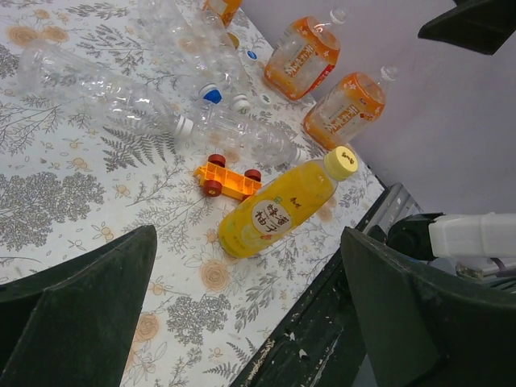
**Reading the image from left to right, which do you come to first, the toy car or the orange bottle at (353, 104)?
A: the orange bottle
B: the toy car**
B

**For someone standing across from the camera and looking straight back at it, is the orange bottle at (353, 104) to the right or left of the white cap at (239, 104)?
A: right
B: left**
B

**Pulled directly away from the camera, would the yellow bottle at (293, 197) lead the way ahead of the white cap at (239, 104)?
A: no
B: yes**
A

